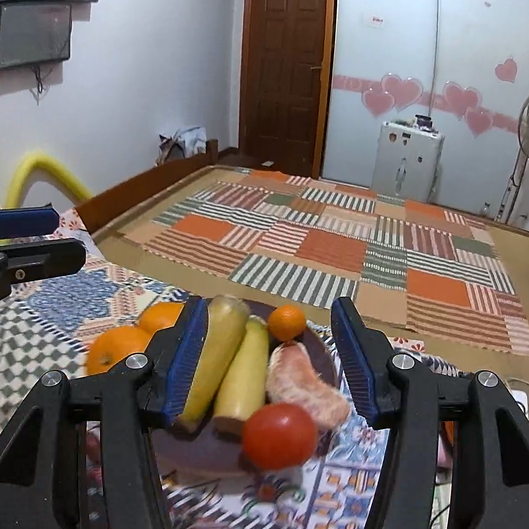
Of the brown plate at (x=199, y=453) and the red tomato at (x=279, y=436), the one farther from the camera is the brown plate.
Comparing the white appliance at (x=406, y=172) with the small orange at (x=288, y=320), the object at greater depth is the white appliance.
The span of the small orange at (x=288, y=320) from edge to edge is 3.5 cm.
